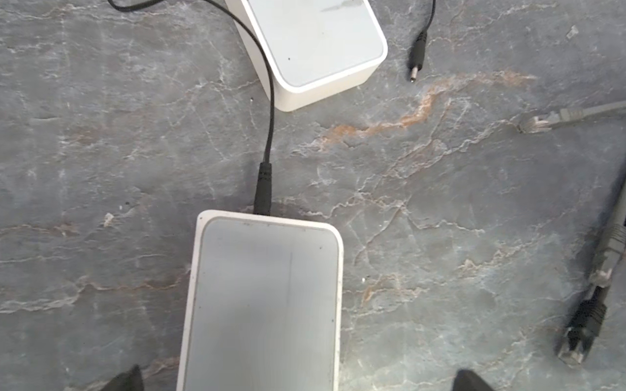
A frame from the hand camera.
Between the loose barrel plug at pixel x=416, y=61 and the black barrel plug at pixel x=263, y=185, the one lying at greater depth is the loose barrel plug.
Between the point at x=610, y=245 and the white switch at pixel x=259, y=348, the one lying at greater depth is the point at x=610, y=245.
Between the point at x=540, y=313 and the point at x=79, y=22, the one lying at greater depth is the point at x=540, y=313.
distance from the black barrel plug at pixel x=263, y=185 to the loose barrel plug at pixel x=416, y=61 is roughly 12.8 centimeters
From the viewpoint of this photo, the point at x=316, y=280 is 15.5 centimeters away.
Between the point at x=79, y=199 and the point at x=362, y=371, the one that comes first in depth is the point at x=79, y=199.
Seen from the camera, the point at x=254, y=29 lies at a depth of 16.9 centimeters.
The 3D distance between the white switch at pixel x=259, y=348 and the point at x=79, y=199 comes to 10.6 centimeters.
